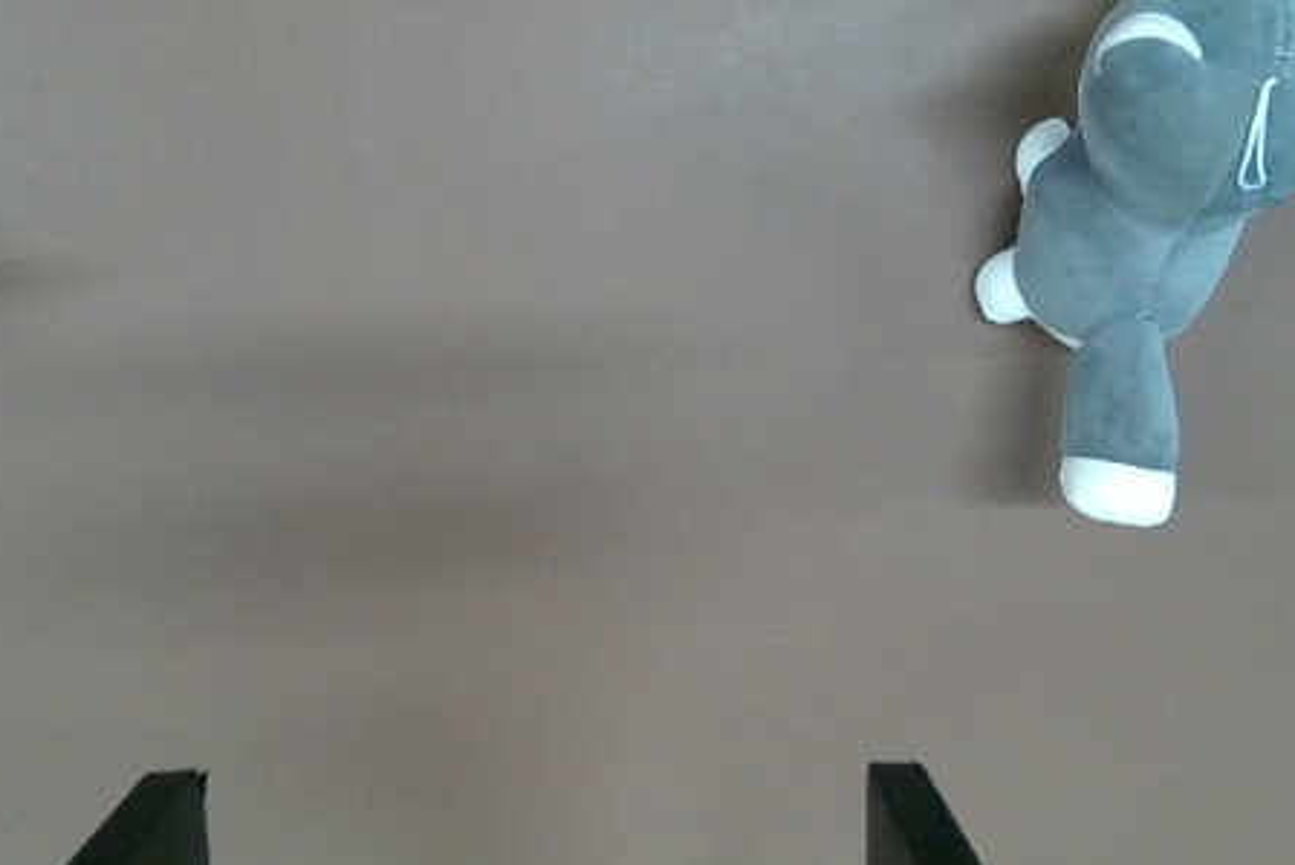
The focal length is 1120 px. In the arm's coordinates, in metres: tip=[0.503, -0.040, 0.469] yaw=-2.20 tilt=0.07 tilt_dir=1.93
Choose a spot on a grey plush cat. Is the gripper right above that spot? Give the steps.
Grey plush cat: pixel (1229, 82)
Going straight down, the gripper lands at: (614, 336)
Error right in the image ≈ 0.258 m
Error up in the image ≈ 0.125 m
Image right, in the arm's axes = (cos(yaw), sin(yaw)) = (cos(-2.20), sin(-2.20)) = (-0.589, -0.808)
Image up, in the arm's axes = (-sin(yaw), cos(yaw)) = (0.808, -0.589)
Move = error right × image right + error up × image up = 0.258 × (-0.589, -0.808) + 0.125 × (0.808, -0.589) = (-0.051, -0.282) m
New position = tip + move = (0.503, -0.040) + (-0.051, -0.282) = (0.452, -0.322) m
Length of the move = √((-0.051)² + (-0.282)²) = 0.287 m
Lined up (within 0.02 m)? 0.287 ≥ 0.02, so no
